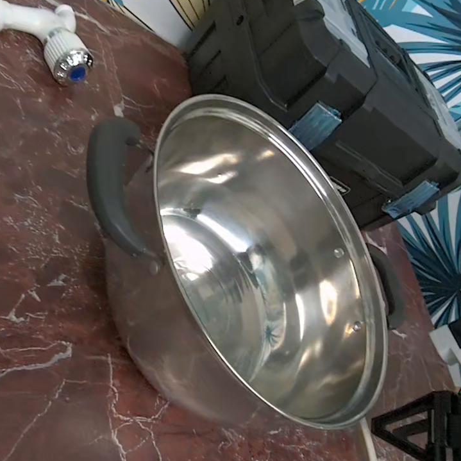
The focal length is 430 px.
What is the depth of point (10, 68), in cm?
37.6
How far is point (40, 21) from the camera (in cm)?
39.0
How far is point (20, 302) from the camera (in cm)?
30.2
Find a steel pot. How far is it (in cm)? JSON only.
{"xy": [255, 318], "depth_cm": 45.7}
